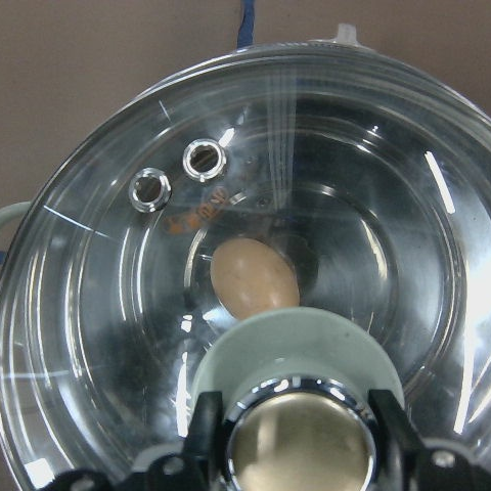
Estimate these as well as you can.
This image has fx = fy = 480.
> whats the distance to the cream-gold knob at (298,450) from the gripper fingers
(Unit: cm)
3.4
